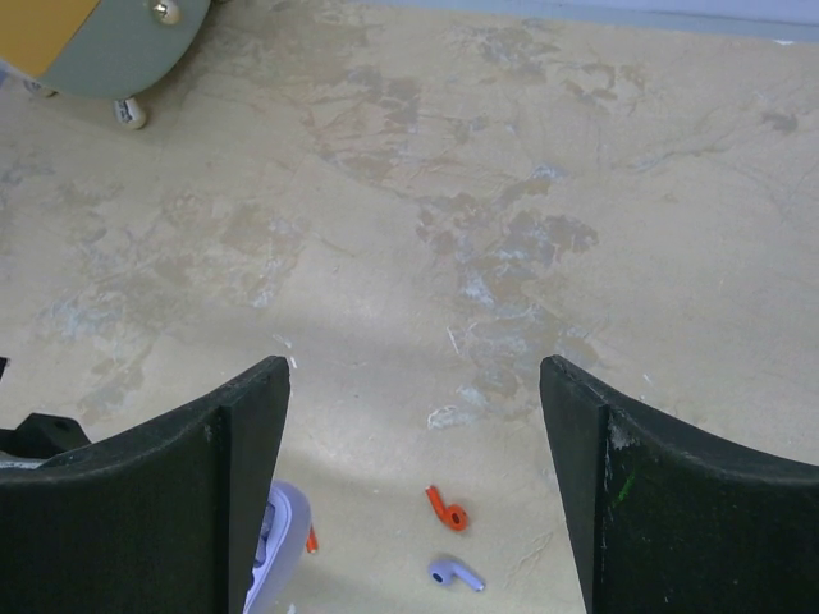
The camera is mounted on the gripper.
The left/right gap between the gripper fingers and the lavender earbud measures 0.7in right.
